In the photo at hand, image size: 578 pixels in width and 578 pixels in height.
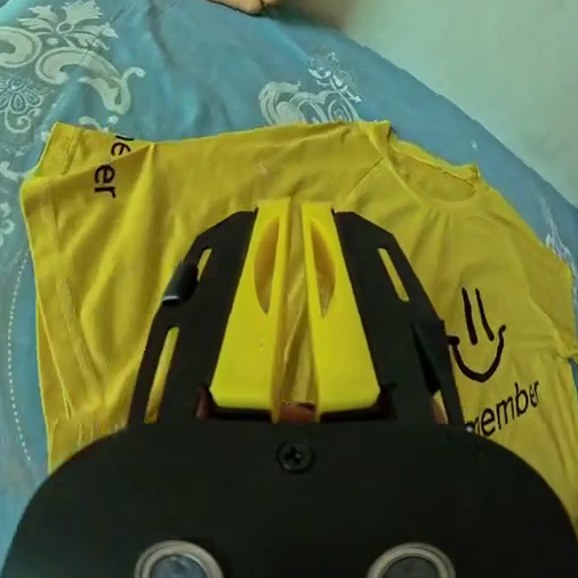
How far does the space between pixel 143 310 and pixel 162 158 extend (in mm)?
170

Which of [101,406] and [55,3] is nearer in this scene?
[101,406]

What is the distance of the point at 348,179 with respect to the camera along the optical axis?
1.498ft

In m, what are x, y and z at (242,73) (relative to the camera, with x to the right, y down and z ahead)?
(-0.078, -0.340, 0.435)

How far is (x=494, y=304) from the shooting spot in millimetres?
545

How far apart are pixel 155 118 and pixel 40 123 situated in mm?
145

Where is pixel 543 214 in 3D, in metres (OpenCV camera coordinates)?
(0.866, -0.206, 0.871)

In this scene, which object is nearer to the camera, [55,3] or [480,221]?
[55,3]

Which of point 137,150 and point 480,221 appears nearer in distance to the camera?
point 137,150

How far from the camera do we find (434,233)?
1.717 feet

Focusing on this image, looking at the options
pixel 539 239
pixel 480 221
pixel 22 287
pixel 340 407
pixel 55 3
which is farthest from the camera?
pixel 539 239

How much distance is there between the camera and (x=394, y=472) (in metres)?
0.053

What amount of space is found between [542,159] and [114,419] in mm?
1508

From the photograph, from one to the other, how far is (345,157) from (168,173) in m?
0.280

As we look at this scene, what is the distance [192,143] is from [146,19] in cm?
28.3

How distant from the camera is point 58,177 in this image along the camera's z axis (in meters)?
0.251

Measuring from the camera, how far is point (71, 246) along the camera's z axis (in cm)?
25.9

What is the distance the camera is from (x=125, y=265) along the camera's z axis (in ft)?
0.916

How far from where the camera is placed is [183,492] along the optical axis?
5.1cm

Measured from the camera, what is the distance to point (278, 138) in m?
0.414

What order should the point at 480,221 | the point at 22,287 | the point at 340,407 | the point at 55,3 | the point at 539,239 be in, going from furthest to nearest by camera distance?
the point at 539,239 > the point at 480,221 > the point at 55,3 > the point at 22,287 > the point at 340,407

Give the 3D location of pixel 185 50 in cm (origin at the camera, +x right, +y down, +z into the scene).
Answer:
(-16.8, -36.2, 39.4)

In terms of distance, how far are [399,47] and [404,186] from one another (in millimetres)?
502
